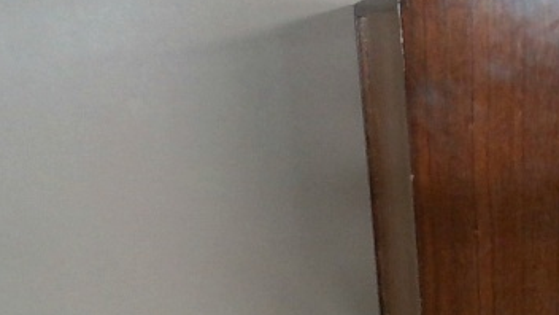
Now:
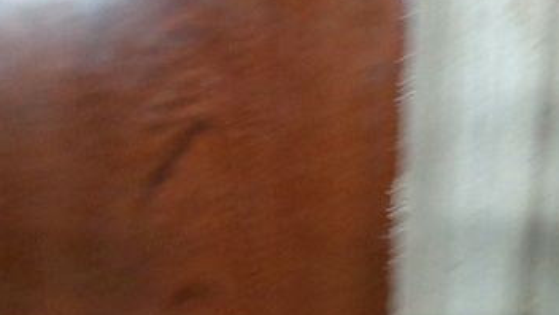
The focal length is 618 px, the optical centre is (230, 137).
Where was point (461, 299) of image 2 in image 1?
out of view
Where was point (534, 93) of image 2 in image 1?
out of view
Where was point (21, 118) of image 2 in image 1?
[518, 166]
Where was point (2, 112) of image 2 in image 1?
[501, 163]
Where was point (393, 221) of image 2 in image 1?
out of view
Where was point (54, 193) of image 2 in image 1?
[547, 227]
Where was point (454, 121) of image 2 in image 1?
out of view
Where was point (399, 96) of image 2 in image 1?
out of view
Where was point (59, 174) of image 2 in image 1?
[552, 210]
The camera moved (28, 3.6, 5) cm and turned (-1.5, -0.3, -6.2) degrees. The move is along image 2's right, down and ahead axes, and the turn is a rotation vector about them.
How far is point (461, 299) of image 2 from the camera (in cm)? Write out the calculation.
Same point in image 1: out of view, so can't triangulate
Estimated depth ≈ 41.0 cm
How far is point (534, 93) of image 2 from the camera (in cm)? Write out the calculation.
Same point in image 1: out of view, so can't triangulate
Estimated depth ≈ 38.0 cm
